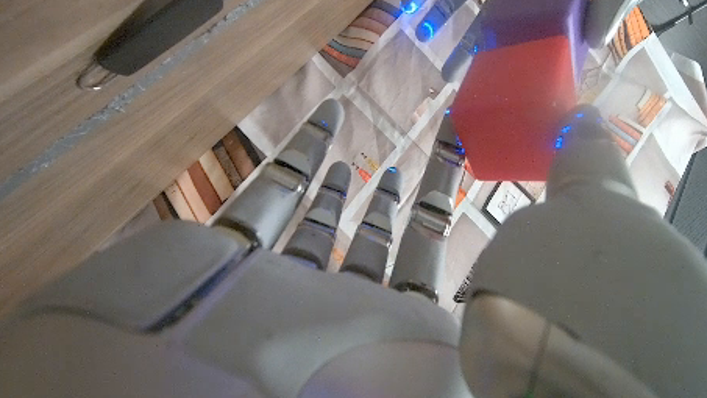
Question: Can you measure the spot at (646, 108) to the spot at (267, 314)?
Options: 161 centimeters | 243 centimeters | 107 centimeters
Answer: 107 centimeters

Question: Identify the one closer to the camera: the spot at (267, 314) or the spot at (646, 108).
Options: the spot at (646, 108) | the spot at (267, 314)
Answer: the spot at (267, 314)

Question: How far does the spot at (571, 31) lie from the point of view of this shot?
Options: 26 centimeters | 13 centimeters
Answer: 13 centimeters

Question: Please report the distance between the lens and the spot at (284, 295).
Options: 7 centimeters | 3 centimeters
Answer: 7 centimeters

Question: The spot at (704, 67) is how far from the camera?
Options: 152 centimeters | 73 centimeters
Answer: 152 centimeters

